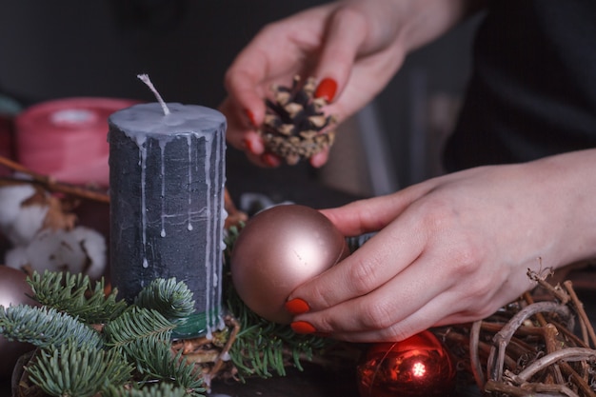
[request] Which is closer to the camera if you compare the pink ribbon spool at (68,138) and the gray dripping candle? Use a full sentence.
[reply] Of the pink ribbon spool at (68,138) and the gray dripping candle, the shallower in depth is the gray dripping candle.
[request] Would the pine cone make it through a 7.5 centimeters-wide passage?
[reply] Yes.
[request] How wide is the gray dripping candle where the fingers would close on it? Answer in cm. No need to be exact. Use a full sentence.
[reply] The gray dripping candle is approximately 5 centimeters in width.
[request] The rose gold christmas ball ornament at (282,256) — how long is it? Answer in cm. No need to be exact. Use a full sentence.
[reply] The longest measurement of the rose gold christmas ball ornament at (282,256) is around 6 centimeters.
